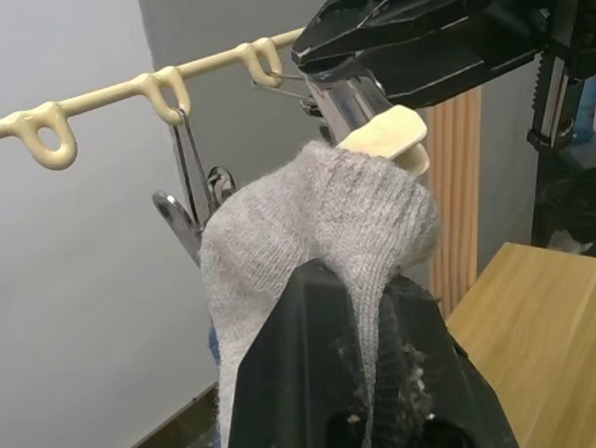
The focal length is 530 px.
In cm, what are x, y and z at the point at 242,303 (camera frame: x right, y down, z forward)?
(-1.2, 1.7, 10.9)

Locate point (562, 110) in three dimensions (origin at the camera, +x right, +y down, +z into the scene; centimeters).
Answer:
(7.9, -3.4, 15.9)

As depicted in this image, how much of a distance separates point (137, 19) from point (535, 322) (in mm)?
761

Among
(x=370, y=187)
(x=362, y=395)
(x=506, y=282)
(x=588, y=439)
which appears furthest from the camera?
(x=506, y=282)

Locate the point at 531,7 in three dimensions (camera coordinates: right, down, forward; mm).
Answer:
(60, -56, 138)

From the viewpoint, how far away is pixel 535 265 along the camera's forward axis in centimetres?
48.8

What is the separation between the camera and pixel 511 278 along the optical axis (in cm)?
47.6

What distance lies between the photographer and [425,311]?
74mm

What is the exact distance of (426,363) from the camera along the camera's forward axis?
0.067 m

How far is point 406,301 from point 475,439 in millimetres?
22

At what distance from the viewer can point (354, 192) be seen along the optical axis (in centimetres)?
8.9

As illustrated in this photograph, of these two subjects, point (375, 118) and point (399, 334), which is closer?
point (399, 334)

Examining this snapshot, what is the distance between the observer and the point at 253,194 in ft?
0.365

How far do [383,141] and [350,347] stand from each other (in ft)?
0.201

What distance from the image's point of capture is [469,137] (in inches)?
16.94

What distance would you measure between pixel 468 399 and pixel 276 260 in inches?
1.87

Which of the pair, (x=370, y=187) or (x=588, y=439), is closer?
(x=370, y=187)

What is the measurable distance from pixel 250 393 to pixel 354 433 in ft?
0.045

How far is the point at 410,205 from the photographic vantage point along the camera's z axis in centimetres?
8.6

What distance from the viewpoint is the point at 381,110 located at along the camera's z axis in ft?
0.369

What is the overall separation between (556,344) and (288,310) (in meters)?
0.390

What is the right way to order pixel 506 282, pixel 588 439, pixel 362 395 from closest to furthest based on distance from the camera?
pixel 362 395, pixel 588 439, pixel 506 282
